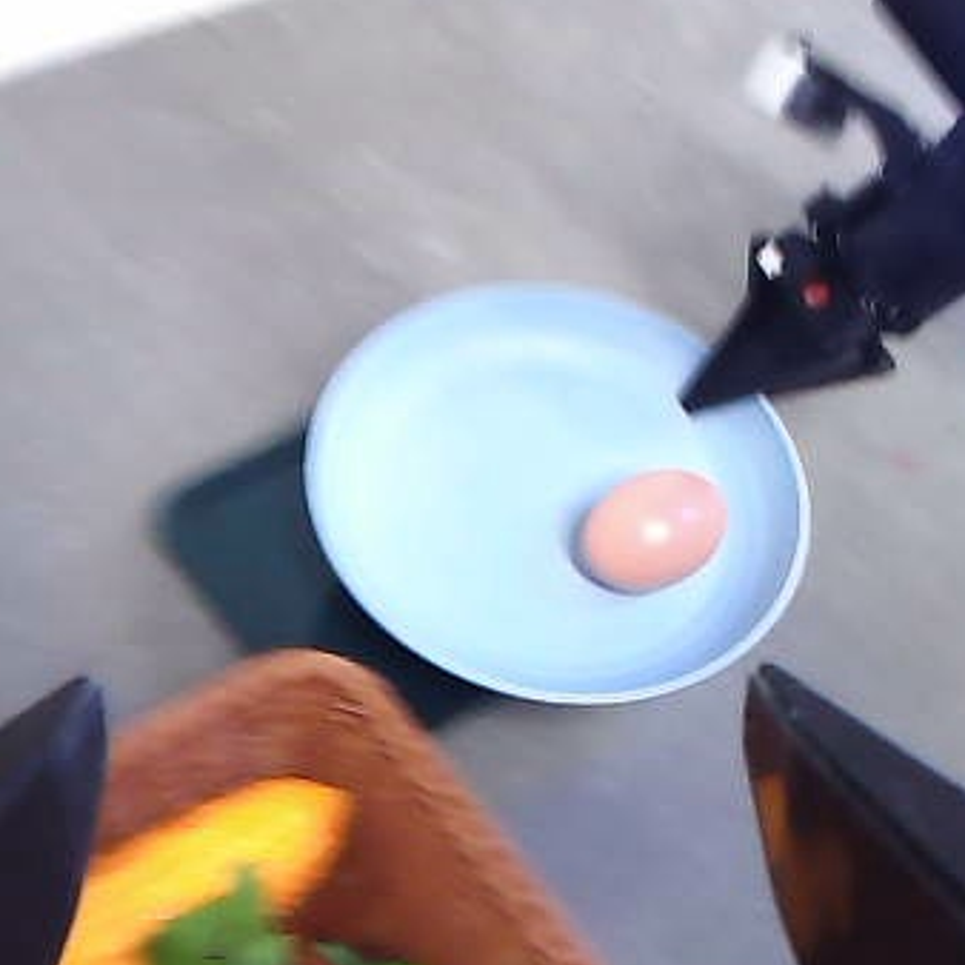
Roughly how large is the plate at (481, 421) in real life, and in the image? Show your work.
Actual size ≈ 22.3 cm
Edges: (309, 493), (806, 493)
Size in pixels = 806 - 309 = 497 px
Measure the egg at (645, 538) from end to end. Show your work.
Actual size ≈ 6.6 cm
Edges: (601, 583), (704, 480)
Size in pixels = √((704 - 601)² + (583 - 480)²) = 146 px
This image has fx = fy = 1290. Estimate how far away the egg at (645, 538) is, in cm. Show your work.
Depth = focal length × actual size / size in pixels = 1290 × 6.6 / 146 = 58.3 cm
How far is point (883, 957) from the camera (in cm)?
9.7
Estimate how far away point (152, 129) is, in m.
0.80
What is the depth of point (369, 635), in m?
0.56
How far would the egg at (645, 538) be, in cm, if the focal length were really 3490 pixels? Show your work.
Depth = focal length × actual size / size in pixels = 3490 × 6.6 / 146 = 157.8 cm
